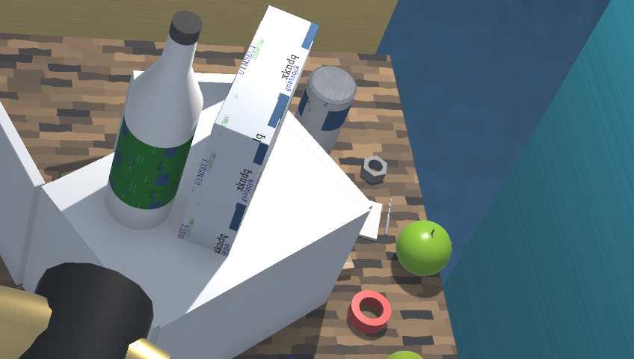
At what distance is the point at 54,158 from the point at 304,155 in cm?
36.2

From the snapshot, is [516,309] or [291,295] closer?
[291,295]

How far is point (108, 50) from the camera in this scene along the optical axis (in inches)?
82.15

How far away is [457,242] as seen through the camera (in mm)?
3091

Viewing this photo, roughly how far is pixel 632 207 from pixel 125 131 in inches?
33.81

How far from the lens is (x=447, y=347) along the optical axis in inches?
76.15

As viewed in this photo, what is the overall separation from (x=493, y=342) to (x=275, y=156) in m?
0.92

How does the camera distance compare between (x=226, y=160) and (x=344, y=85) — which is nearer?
(x=226, y=160)

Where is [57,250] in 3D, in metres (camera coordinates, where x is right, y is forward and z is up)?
(-0.293, 1.708, -0.081)

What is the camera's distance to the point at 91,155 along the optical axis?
1972mm

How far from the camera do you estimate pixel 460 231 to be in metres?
3.11

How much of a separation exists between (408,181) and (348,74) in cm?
18.3

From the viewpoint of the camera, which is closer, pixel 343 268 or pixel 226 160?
pixel 226 160

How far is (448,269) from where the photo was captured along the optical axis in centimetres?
304.4

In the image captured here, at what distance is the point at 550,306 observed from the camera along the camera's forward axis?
2371 millimetres

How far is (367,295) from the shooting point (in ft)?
6.32

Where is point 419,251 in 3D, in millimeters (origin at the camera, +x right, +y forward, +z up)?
(132, 1942, -93)
